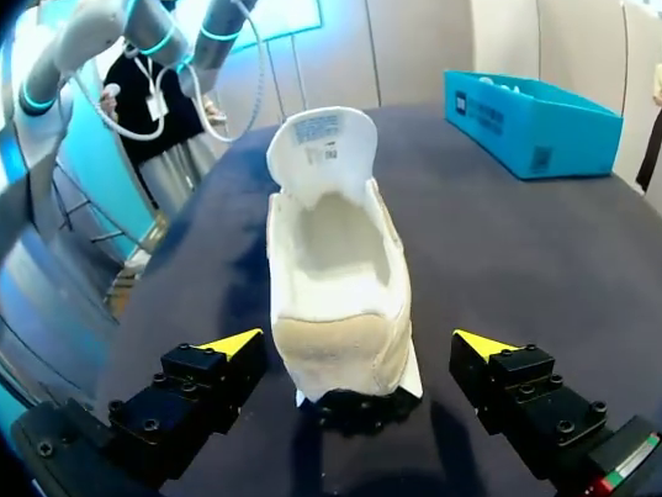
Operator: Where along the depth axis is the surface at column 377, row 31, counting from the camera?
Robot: It's roughly 1278 mm from the lens.
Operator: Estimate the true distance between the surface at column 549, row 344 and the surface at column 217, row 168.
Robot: It comes to 735 mm.
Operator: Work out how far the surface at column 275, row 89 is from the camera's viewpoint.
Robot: Approximately 1719 mm.
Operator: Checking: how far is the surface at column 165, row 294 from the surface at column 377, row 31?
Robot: It's about 1878 mm.
